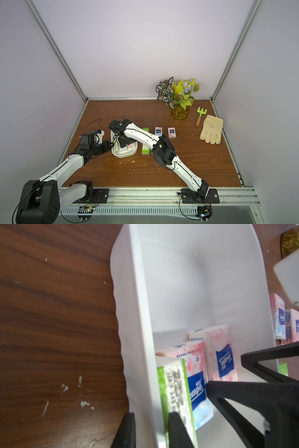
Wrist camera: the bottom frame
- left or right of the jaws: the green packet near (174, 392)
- Right.
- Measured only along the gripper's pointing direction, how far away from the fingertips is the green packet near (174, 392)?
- 1.0 centimeters.
